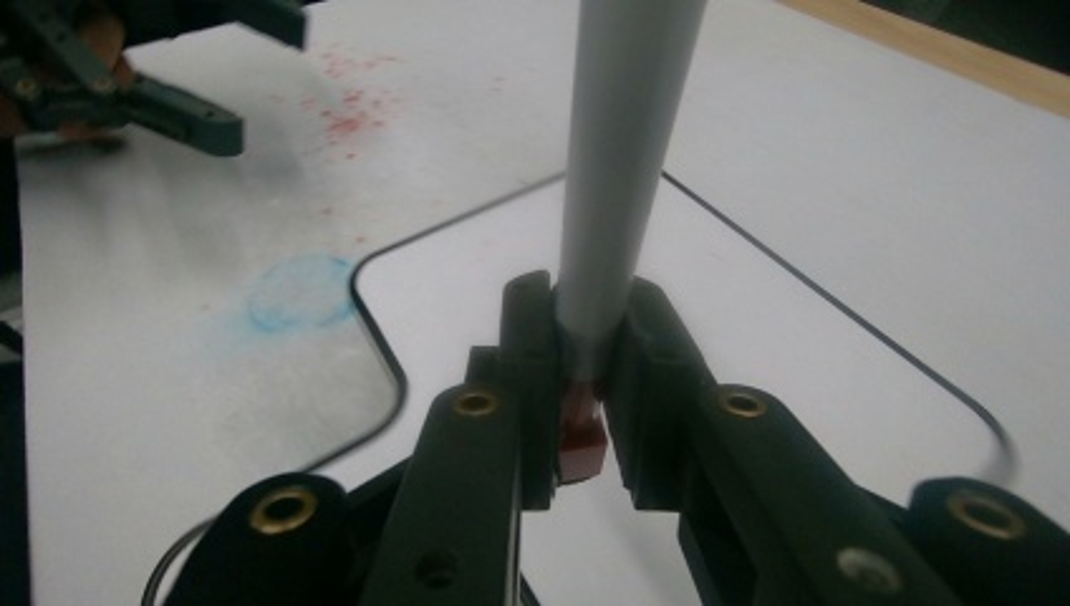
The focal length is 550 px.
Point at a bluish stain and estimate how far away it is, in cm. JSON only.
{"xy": [299, 299], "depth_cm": 23.0}
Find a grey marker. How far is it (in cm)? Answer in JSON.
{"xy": [637, 31], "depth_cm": 5.5}
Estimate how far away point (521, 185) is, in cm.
27.5
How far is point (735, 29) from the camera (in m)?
0.383
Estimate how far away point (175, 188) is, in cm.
28.4
